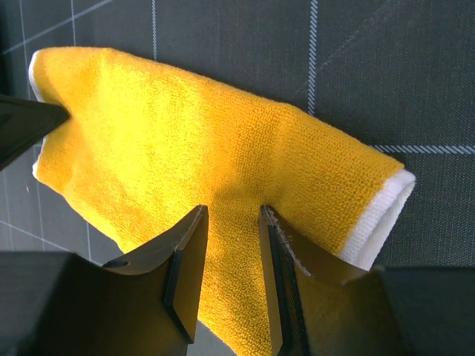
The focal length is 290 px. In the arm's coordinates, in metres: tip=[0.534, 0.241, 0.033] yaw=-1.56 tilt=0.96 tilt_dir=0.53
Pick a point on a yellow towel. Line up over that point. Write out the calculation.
Yellow towel: at (160, 140)
Where the gripper would land: (235, 212)
Gap right in the image ≈ -0.052 m
Gap up in the image ≈ 0.038 m
Image right, in the arm's axes = (cos(yaw), sin(yaw)) = (cos(-1.56), sin(-1.56)) = (0.011, -1.000)
Image up, in the arm's axes = (-sin(yaw), cos(yaw)) = (1.000, 0.011)
Move = gap right · image right + gap up · image up = -0.052 · (0.011, -1.000) + 0.038 · (1.000, 0.011) = (0.037, 0.052) m
Goal = tip + move = (0.534, 0.241) + (0.037, 0.052) = (0.571, 0.293) m
Length of the move = √(0.037² + 0.052²) = 0.064 m
Lined up to begin with (within 0.02 m)? 0.064 ≥ 0.02, so no
